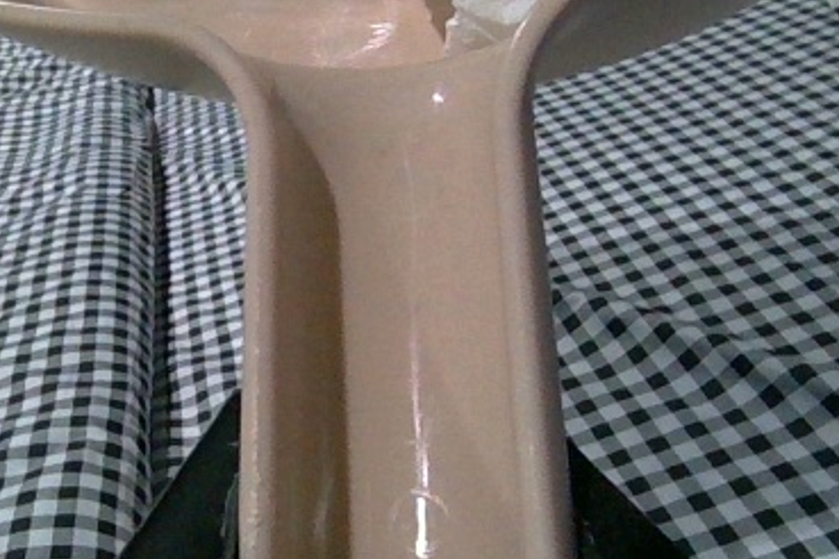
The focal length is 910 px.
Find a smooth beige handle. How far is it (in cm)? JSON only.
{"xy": [405, 519], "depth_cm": 8.5}
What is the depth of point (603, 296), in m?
0.57
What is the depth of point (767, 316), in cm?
51.0
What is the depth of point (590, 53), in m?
0.11
